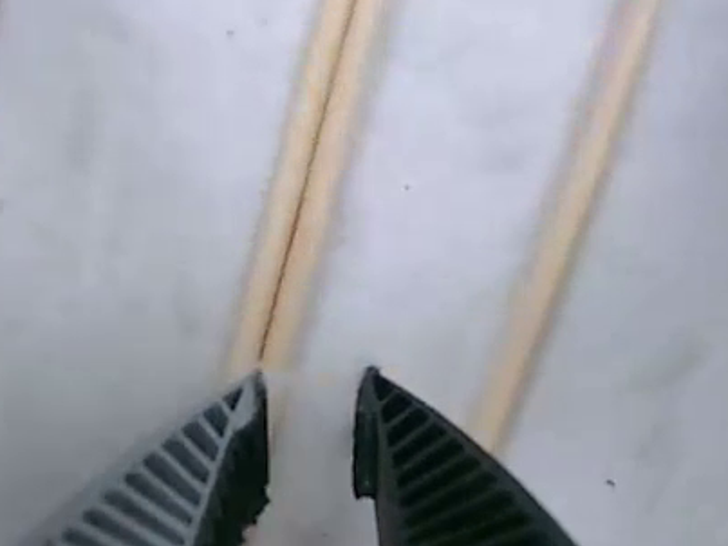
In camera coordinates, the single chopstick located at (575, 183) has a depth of 0.140 m.
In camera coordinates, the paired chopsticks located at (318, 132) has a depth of 0.145 m.
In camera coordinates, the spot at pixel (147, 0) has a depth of 0.147 m.
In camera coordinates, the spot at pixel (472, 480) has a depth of 0.106 m.
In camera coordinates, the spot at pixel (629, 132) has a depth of 0.138 m.
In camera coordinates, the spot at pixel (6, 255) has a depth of 0.156 m.
